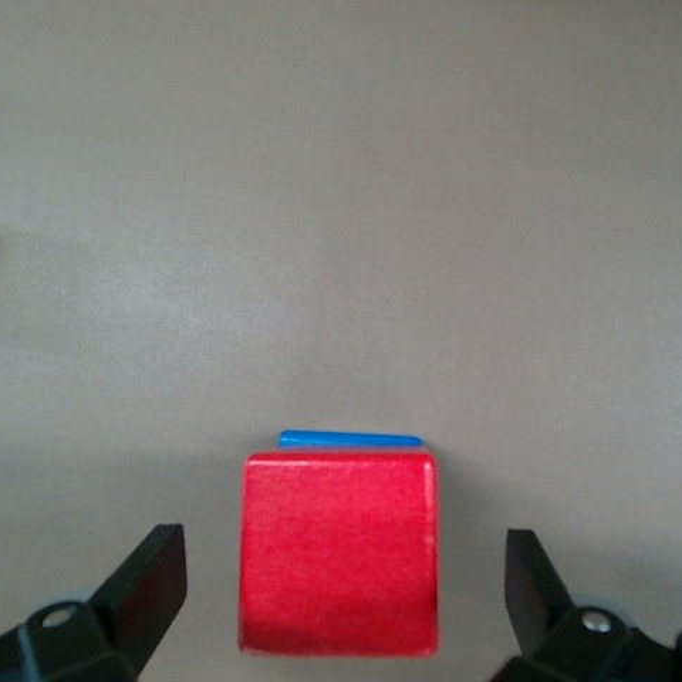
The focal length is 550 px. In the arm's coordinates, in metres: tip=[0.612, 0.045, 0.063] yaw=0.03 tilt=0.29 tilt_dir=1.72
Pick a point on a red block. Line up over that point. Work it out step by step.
Red block: pixel (337, 556)
Where the gripper would land: (350, 543)
Error right in the image: about -0.001 m
Error up in the image: about 0.003 m
Image right, in the arm's axes = (cos(yaw), sin(yaw)) = (cos(0.03), sin(0.03)) = (1.000, 0.030)
Image up, in the arm's axes = (-sin(yaw), cos(yaw)) = (-0.030, 1.000)
Move = error right * image right + error up * image up = -0.001 * (1.000, 0.030) + 0.003 * (-0.030, 1.000) = (-0.001, 0.003) m
New position = tip + move = (0.612, 0.045) + (-0.001, 0.003) = (0.611, 0.048) m
Length of the move = sqrt((-0.001)^2 + 0.003^2) = 0.003 m
Lined up before the move (within 0.02 m)? 0.003 < 0.02, so yes
